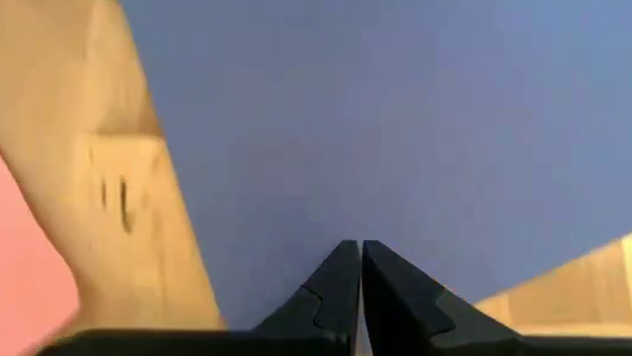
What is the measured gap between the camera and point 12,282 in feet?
0.344

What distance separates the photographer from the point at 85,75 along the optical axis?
0.395 feet

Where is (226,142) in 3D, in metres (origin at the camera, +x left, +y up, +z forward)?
(0.027, 0.011, 0.120)

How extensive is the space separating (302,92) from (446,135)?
0.162 ft

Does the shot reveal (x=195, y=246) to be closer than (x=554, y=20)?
Yes

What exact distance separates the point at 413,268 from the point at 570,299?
0.075m

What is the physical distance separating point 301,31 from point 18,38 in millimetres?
87

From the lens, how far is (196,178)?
11.7cm

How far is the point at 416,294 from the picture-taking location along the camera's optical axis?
7.0 cm

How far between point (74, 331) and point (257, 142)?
72 mm

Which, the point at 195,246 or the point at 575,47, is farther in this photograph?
the point at 575,47

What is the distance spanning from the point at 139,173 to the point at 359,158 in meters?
0.067

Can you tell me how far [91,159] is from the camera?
115 millimetres

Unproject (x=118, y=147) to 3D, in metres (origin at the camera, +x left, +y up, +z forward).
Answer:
(0.059, 0.009, 0.117)

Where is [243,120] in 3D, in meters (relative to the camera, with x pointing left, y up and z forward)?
(0.023, 0.018, 0.122)

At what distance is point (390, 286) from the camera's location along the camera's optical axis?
0.245ft

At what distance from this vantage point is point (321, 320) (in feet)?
0.196

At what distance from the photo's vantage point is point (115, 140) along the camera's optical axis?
117 mm

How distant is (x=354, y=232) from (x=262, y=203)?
1.15 inches

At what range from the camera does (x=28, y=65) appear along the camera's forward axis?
119mm
